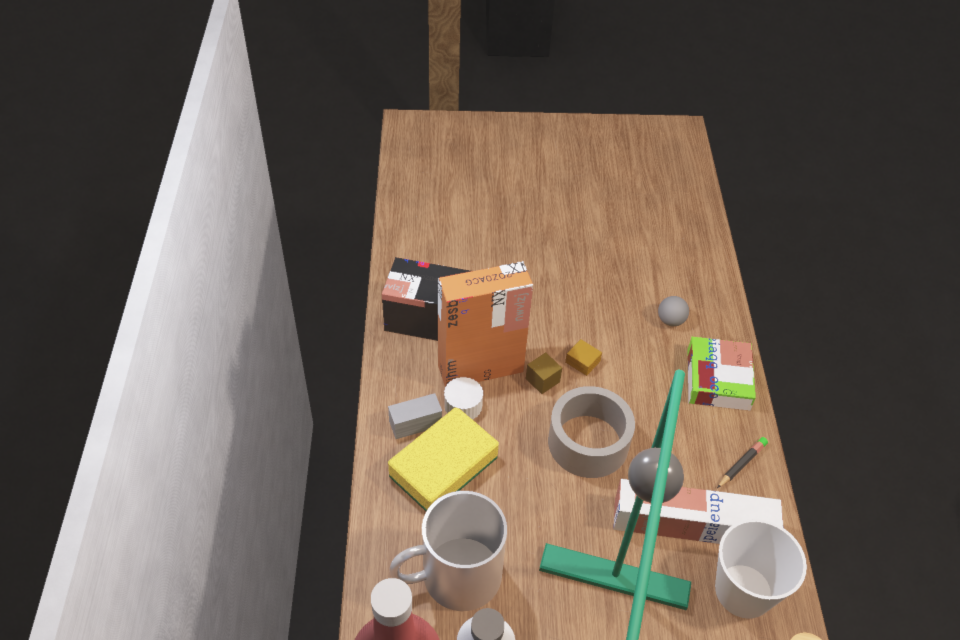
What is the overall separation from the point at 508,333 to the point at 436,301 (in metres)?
0.10

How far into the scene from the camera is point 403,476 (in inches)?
42.88

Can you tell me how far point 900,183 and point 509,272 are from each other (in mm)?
2135

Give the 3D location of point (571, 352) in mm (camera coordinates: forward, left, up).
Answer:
(1223, -114, -41)

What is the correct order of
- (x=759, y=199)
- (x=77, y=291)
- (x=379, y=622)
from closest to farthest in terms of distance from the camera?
(x=379, y=622) → (x=77, y=291) → (x=759, y=199)

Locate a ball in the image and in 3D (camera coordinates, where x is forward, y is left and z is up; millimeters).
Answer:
(673, 311), at (1252, -247, 11)

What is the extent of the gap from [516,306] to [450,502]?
0.24 metres

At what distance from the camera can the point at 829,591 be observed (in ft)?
6.67

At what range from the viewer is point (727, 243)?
4.531ft

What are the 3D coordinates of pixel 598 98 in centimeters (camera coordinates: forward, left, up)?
(305.3, -36.9, 69.1)

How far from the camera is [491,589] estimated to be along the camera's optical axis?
101.2cm

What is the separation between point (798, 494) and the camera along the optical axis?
2.18m

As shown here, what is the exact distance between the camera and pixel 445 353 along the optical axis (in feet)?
3.78

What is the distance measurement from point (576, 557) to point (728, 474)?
212 mm

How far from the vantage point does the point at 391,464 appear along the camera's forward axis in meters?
1.10

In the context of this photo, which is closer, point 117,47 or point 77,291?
point 77,291

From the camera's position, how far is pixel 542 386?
1.19 meters

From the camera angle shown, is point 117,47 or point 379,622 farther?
point 117,47
